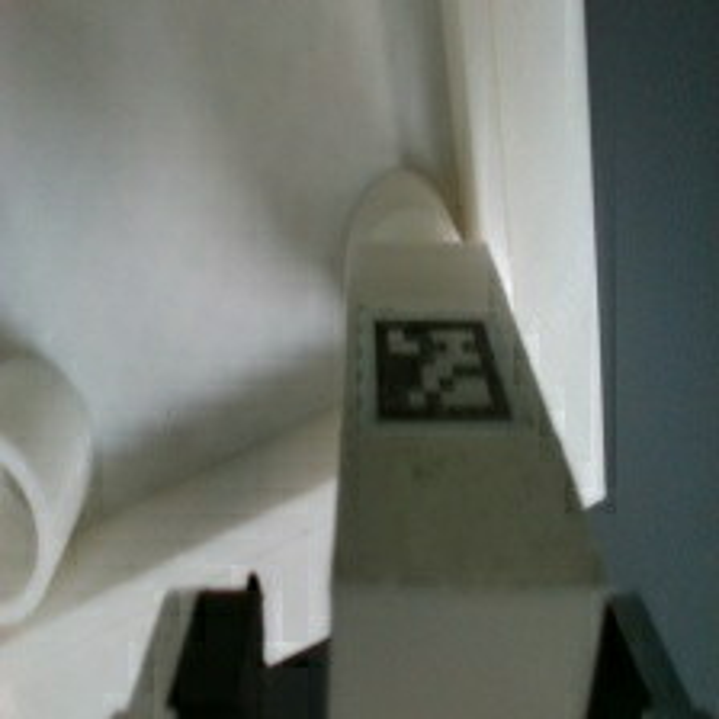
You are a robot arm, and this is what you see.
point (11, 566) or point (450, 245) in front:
Point (450, 245)
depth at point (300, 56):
135 mm
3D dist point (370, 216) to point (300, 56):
30 mm
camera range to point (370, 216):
135 mm
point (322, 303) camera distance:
150 mm
